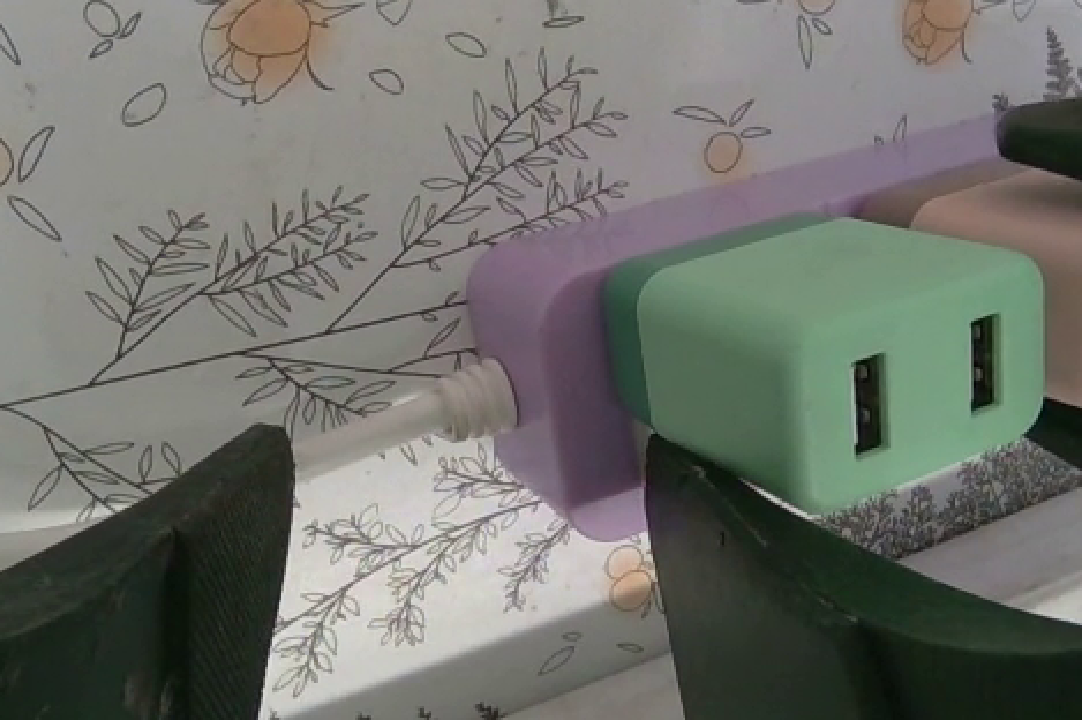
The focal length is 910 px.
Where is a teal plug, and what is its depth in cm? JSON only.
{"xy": [843, 356], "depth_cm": 10.2}
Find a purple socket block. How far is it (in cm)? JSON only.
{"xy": [536, 287], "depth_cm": 14.1}
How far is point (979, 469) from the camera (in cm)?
22.4
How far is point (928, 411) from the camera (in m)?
0.109
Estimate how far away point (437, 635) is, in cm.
18.2
